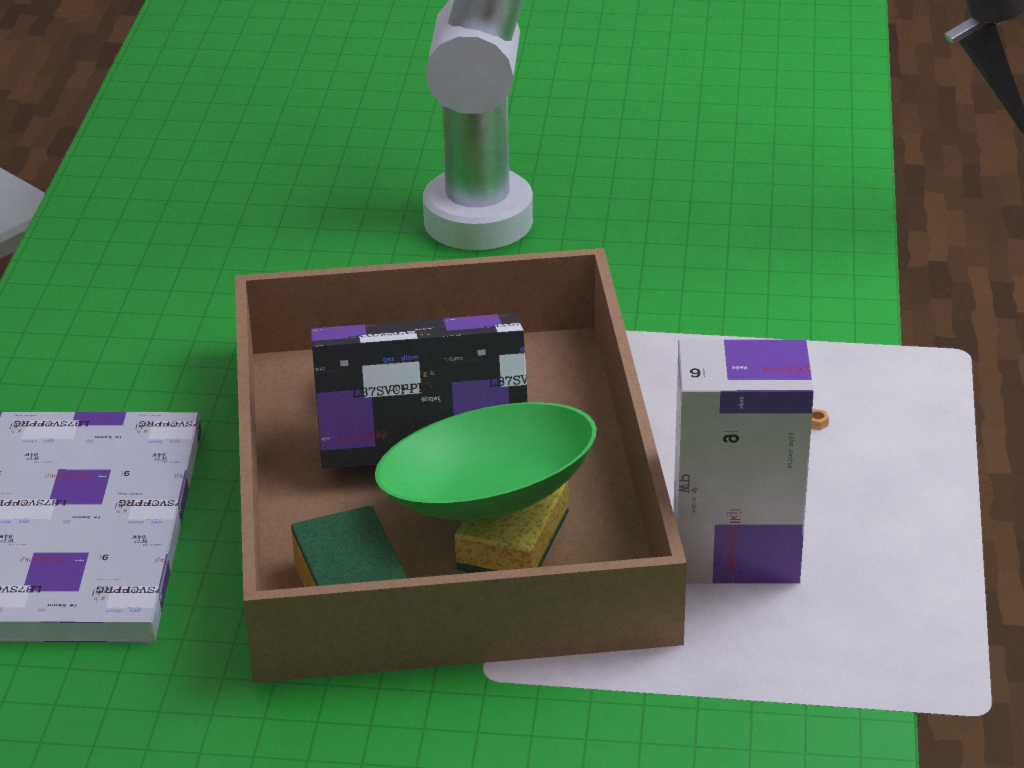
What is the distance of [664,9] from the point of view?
2427 mm

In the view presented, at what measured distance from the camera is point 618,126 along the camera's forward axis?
2233 mm

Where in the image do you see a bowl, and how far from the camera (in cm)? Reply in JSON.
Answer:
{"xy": [487, 460], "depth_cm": 175.0}

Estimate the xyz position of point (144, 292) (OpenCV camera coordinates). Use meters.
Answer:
(-0.315, -0.078, 2.016)

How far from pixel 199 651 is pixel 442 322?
1.067 ft

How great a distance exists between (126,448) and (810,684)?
0.56 meters

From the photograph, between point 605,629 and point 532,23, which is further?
point 532,23

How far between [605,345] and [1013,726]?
34.70 inches

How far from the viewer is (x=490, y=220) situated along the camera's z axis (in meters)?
2.04

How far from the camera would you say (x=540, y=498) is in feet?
5.41

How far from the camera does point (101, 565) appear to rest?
1.69m

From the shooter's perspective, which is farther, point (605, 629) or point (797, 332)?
point (797, 332)

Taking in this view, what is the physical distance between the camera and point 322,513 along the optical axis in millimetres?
1762

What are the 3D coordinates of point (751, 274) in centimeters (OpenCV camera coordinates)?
(20.6, -9.4, 202.2)

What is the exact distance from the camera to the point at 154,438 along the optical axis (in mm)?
1816

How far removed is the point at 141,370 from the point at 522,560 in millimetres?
417

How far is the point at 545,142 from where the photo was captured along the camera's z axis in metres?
2.21

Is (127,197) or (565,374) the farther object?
(127,197)
